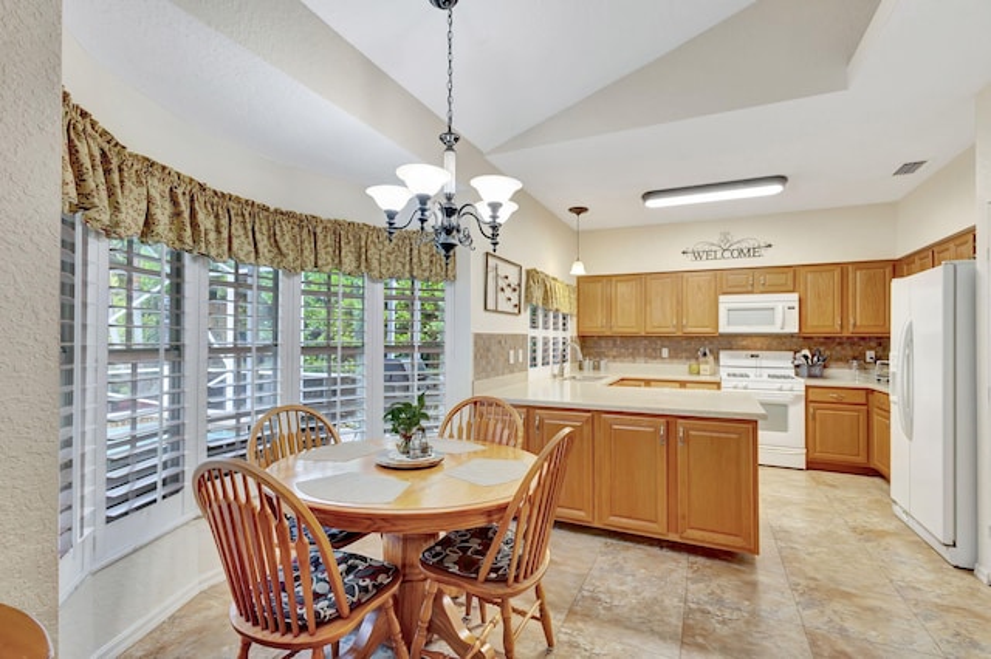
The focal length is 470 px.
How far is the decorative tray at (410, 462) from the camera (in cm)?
194.7
